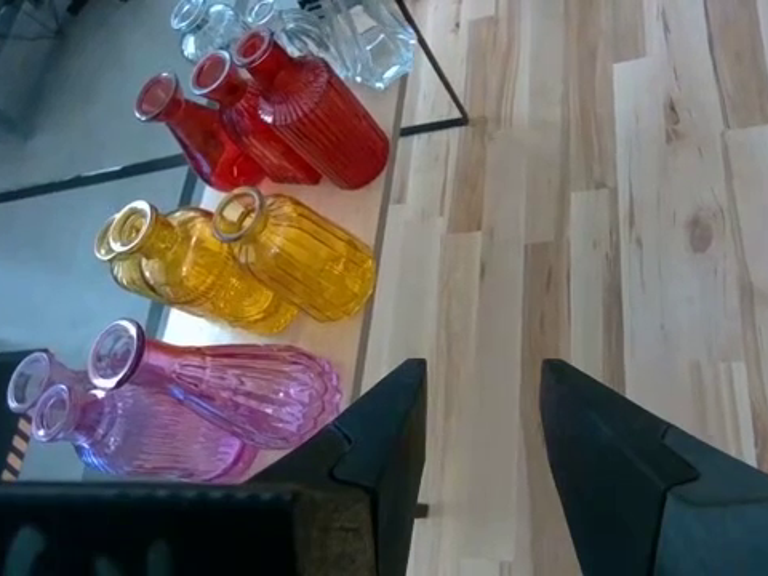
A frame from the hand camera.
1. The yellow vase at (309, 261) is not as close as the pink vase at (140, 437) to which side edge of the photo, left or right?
left
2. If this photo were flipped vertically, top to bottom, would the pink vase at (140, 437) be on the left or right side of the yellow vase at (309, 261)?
left
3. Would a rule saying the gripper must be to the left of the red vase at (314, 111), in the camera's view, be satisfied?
no
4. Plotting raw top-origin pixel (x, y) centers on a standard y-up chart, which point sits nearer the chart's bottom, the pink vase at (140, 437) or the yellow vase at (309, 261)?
the yellow vase
